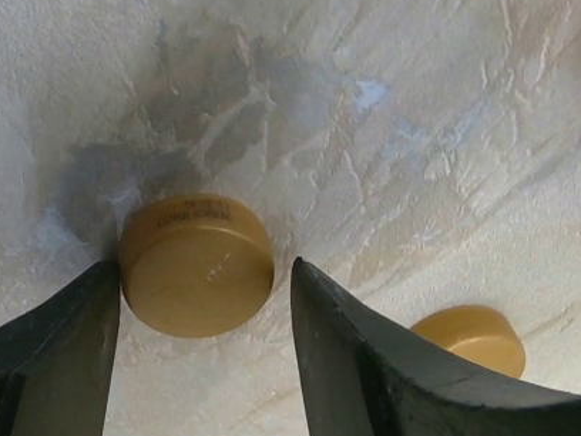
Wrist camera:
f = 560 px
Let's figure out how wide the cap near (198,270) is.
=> About 37 millimeters across.
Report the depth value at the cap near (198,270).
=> 137 millimeters, roughly.
